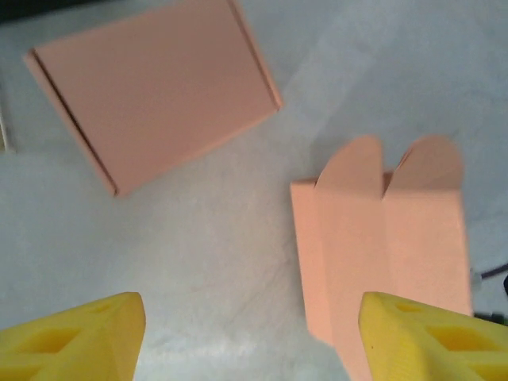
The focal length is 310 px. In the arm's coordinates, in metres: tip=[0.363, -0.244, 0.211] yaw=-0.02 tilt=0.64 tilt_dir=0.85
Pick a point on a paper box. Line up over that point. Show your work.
Paper box: at (154, 87)
Going straight down, the gripper lands at: (155, 237)
Gap right in the picture ≈ -0.007 m
Gap up in the picture ≈ 0.111 m
Picture right, in the arm's axes = (cos(yaw), sin(yaw)) = (cos(-0.02), sin(-0.02)) = (1.000, -0.020)
Picture up, in the arm's axes = (-sin(yaw), cos(yaw)) = (0.020, 1.000)
Move = gap right · picture right + gap up · picture up = -0.007 · (1.000, -0.020) + 0.111 · (0.020, 1.000) = (-0.005, 0.111) m
Target = tip + move = (0.363, -0.244) + (-0.005, 0.111) = (0.358, -0.133) m
Length of the move = √((-0.005)² + 0.111²) = 0.111 m
Lined up before moving (within 0.02 m)? 0.111 ≥ 0.02, so no
